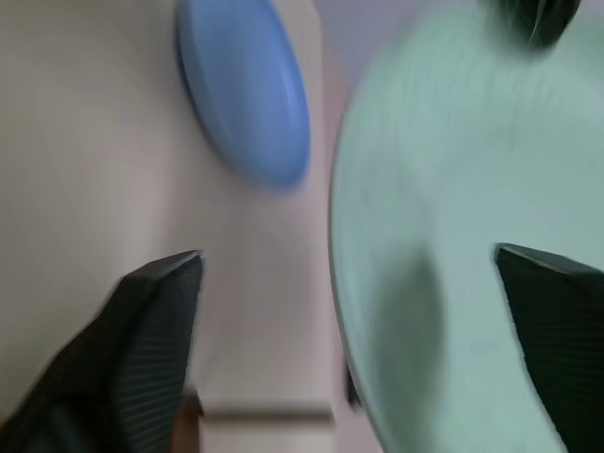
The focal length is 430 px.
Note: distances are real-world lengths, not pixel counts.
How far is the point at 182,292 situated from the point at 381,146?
0.07 m

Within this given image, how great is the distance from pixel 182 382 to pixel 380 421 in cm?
4.1

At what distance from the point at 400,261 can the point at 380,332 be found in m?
0.02

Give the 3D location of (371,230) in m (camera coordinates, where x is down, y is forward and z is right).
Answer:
(0.001, 0.105, 0.017)

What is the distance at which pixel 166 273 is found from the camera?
0.258ft

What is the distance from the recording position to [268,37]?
1.342ft

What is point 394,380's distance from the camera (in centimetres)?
9.4

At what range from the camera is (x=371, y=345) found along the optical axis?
0.304 feet

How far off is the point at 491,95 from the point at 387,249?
0.09 metres

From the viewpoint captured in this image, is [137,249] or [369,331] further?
[137,249]

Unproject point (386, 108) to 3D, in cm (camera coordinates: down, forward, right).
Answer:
(-3.5, 12.5, 2.5)

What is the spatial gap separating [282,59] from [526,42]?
30.7 cm

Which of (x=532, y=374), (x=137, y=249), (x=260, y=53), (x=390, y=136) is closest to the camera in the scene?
(x=532, y=374)

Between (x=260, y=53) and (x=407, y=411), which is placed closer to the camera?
(x=407, y=411)

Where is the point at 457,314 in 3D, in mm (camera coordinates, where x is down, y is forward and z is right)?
(24, 114, 42)

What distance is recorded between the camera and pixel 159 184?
0.26 m

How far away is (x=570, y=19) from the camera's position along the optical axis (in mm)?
141

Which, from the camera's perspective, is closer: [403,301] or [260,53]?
[403,301]

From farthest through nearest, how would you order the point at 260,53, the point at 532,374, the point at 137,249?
1. the point at 260,53
2. the point at 137,249
3. the point at 532,374

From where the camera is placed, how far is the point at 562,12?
13.7 cm

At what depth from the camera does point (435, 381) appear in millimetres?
102

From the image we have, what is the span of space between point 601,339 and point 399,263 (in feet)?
0.16

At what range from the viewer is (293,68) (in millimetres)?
444
